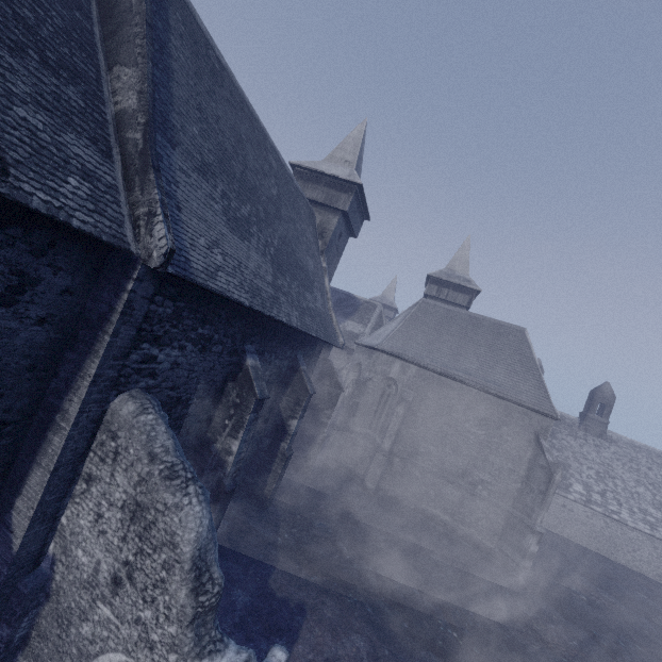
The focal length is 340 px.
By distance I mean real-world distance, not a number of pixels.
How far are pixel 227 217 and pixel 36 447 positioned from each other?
5950mm

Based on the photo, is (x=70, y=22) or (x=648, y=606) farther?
(x=648, y=606)

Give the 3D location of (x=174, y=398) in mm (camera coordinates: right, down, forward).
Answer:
(-3423, 1467, 7458)

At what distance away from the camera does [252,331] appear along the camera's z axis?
9.61 m

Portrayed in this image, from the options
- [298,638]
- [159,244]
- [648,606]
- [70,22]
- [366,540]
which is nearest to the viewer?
[159,244]

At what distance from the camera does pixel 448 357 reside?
20298mm

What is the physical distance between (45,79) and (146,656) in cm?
830

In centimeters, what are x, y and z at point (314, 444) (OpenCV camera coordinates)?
(-86, 594, 1793)

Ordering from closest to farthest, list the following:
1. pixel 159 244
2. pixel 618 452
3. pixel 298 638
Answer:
pixel 159 244 < pixel 298 638 < pixel 618 452

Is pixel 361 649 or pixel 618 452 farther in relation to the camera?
pixel 618 452

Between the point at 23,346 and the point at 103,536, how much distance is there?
3236 mm

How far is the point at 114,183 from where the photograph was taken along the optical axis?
5.47 metres

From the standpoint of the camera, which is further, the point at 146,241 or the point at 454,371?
the point at 454,371

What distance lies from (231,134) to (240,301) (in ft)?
17.3

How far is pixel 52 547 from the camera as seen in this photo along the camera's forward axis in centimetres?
581

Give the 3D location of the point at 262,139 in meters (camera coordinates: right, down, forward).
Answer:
(-2.44, -6.83, 12.17)

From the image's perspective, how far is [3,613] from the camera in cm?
547

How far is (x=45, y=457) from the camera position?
5384mm

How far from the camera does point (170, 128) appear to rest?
22.2ft

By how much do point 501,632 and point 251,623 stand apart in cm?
893

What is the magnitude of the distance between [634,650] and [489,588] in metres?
6.19

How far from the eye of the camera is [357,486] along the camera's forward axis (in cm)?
1909

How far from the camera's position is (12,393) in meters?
5.07
